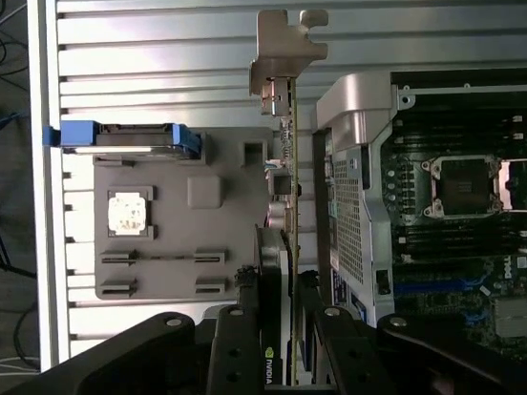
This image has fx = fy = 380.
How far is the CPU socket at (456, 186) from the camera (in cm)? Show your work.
Physical size ≈ 8.0 cm
Opposite edges: (431, 188), (497, 185)
Size in the image = √((497 − 431)² + (188 − 185)²) = 66 px
Distance = focal length × physical size / size in the image = 380 × 8.0 / 66 = 46.1 cm
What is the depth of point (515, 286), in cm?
44.7
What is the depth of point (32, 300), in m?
1.269
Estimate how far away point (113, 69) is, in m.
0.466
